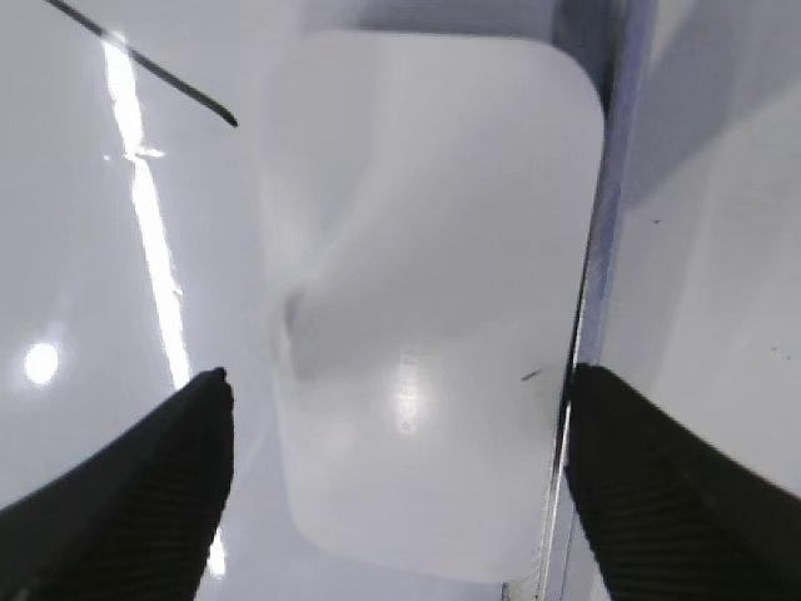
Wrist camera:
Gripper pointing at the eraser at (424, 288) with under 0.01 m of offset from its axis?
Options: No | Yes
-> No
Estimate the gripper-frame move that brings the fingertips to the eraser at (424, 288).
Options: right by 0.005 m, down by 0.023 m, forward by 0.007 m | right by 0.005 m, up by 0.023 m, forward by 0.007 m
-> right by 0.005 m, up by 0.023 m, forward by 0.007 m
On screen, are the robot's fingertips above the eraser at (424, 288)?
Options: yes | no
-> no
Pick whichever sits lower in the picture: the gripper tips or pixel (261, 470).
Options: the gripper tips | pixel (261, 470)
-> pixel (261, 470)
